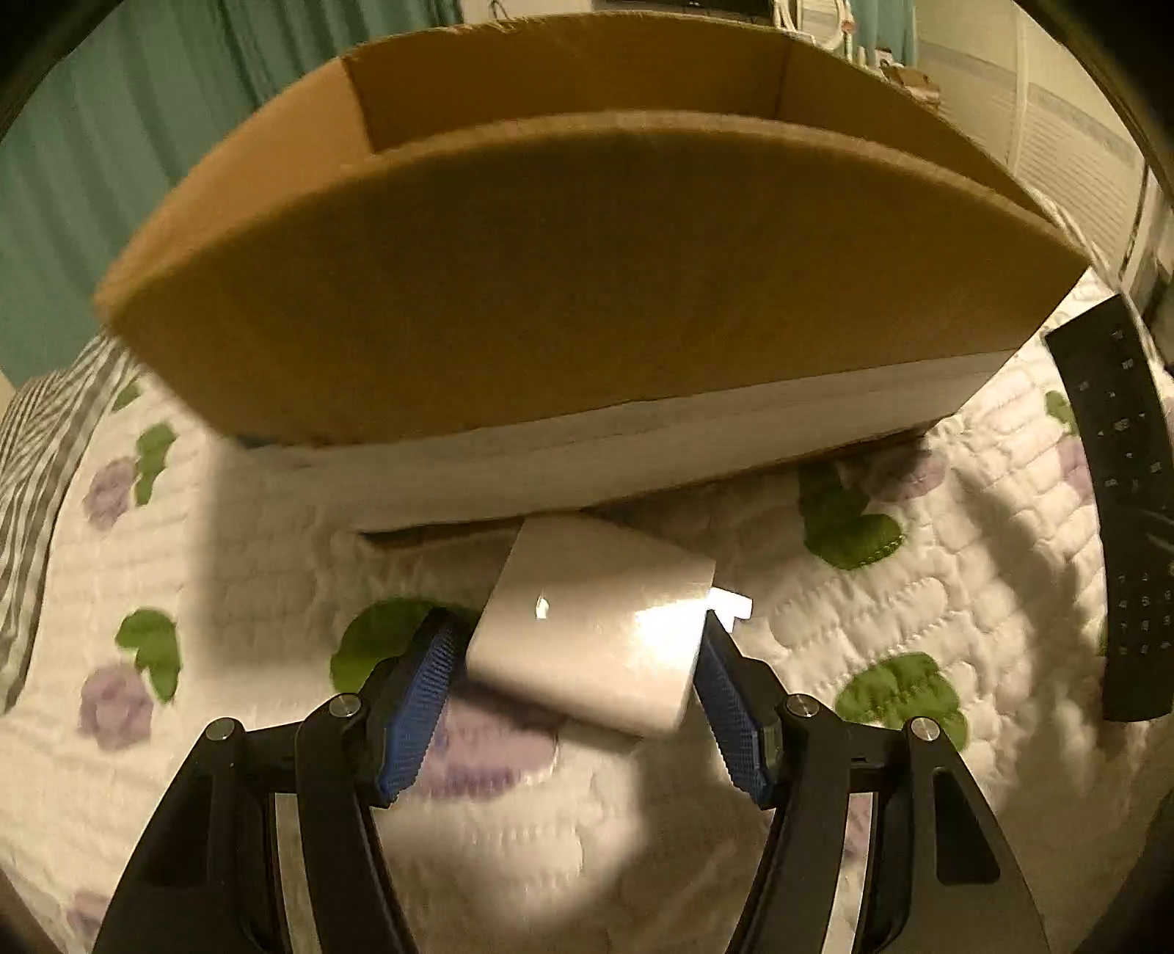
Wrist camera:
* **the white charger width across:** 5cm
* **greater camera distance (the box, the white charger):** The white charger
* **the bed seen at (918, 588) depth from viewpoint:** 11cm
